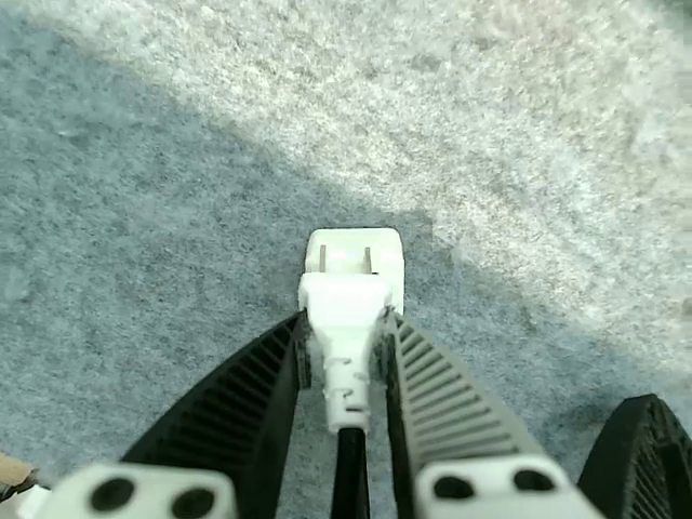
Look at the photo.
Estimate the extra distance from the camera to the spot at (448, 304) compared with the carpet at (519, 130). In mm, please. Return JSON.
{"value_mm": 28}
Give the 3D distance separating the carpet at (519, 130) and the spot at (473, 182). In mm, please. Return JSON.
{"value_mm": 19}
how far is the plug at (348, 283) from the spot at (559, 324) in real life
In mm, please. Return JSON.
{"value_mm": 84}
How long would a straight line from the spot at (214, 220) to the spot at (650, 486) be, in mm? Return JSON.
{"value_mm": 153}
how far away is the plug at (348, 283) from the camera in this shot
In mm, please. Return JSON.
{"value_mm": 131}
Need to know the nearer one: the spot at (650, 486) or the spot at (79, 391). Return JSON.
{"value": "spot at (650, 486)"}
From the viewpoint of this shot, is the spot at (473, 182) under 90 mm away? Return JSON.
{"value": false}
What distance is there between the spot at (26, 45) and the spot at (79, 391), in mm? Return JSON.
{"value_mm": 130}
